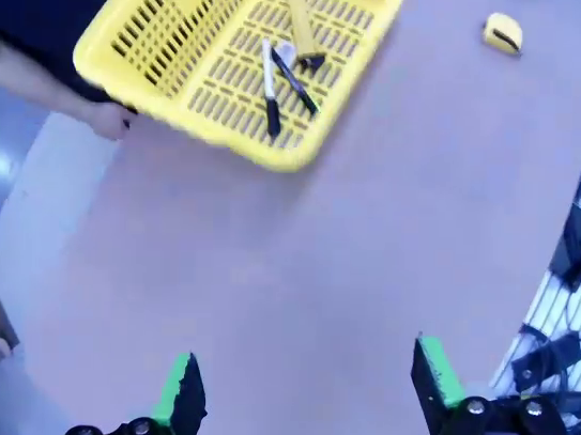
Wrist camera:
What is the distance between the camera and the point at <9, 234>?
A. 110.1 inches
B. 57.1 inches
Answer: B.
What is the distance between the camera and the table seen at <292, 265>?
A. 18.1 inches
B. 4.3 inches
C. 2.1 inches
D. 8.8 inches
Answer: A.
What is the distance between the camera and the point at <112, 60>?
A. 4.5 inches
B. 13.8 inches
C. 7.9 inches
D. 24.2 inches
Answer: B.
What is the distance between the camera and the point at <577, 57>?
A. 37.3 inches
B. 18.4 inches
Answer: B.
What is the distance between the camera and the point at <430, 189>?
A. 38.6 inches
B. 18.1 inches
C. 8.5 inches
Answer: B.
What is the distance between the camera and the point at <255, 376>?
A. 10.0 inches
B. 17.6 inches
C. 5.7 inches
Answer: B.
